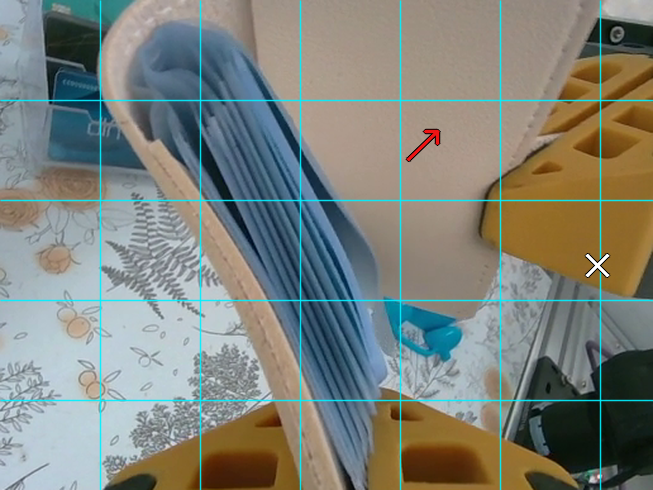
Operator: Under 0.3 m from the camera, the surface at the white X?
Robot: yes
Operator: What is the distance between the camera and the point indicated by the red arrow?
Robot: 0.101 m
